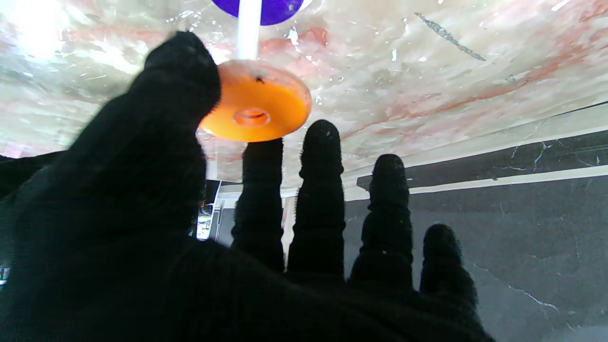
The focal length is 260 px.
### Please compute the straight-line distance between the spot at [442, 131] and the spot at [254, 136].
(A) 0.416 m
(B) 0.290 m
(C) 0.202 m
A

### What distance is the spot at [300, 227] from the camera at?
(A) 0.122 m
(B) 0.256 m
A

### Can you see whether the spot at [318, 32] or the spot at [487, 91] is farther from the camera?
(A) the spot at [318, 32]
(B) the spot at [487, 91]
B

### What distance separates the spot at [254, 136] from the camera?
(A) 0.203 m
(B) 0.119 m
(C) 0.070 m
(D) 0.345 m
B

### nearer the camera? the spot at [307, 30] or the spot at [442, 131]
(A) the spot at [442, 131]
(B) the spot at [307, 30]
B

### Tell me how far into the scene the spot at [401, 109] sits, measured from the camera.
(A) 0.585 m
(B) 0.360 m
B

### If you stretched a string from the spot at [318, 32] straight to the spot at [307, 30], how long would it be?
0.009 m

